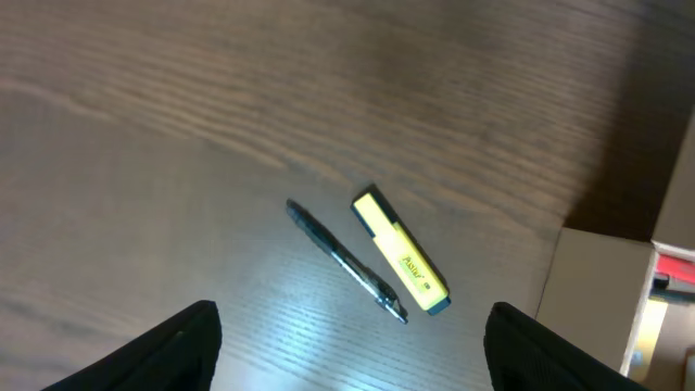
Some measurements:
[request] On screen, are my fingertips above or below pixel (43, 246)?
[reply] In the camera image, the fingertips are below pixel (43, 246).
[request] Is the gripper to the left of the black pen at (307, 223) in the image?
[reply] No.
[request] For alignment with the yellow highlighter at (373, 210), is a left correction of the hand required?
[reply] No.
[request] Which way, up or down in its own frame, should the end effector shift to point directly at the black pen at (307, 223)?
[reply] Shift down.
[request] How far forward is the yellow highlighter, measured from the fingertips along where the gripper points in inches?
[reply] 7.3in forward.
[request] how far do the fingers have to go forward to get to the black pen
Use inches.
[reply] The black pen is 7.4in ahead.
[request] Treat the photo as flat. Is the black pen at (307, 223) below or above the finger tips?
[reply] In the photo, the black pen at (307, 223) is above the finger tips.
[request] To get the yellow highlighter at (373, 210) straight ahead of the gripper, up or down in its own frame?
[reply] The gripper should go down.
